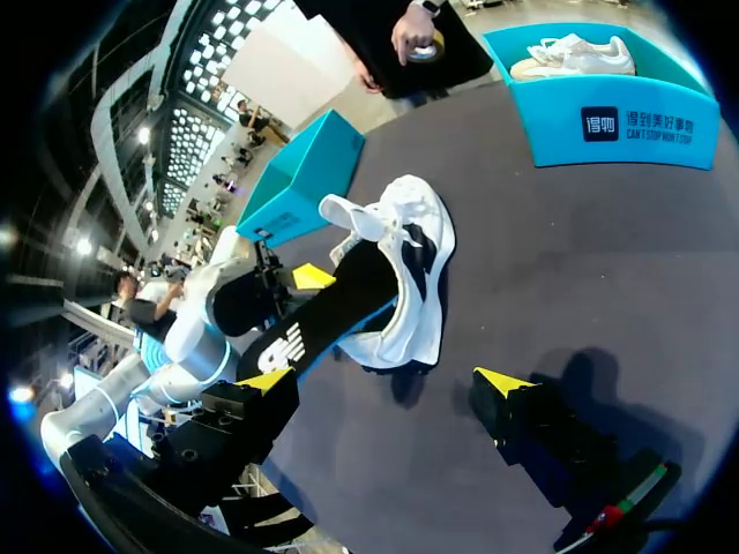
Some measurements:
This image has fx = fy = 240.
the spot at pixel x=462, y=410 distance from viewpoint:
23.8 cm
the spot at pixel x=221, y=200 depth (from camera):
552.9 cm
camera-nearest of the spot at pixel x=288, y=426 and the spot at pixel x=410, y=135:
the spot at pixel x=288, y=426
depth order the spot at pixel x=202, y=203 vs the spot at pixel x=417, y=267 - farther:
the spot at pixel x=202, y=203
